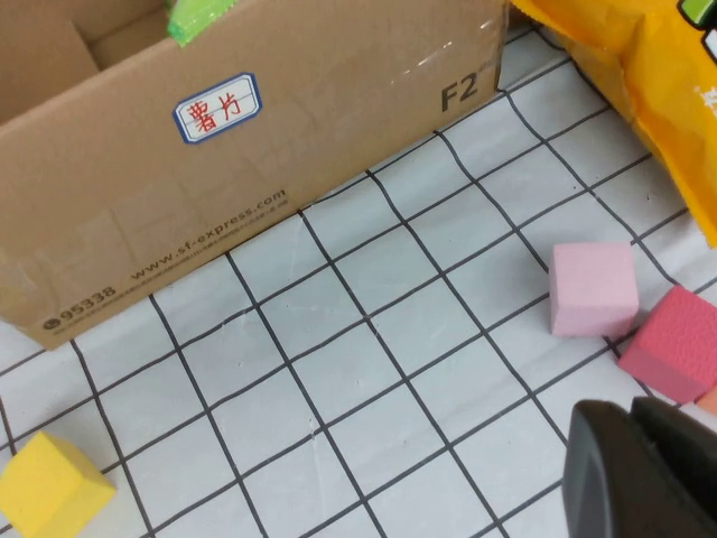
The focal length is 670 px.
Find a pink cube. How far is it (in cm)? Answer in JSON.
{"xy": [594, 289], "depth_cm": 32.9}
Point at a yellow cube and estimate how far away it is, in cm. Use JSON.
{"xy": [50, 483], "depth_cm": 31.5}
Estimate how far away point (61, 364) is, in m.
0.38
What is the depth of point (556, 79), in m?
0.43
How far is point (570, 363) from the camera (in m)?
0.35
